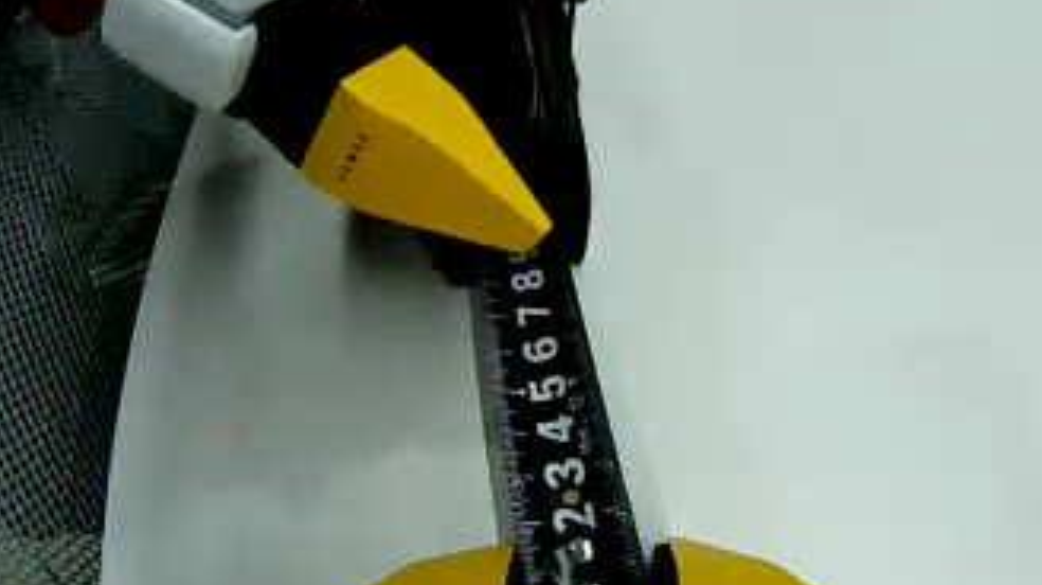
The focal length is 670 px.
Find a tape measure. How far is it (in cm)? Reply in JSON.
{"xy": [560, 484], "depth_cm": 11.6}
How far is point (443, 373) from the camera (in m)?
0.158
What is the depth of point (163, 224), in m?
0.202
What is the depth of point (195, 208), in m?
0.206
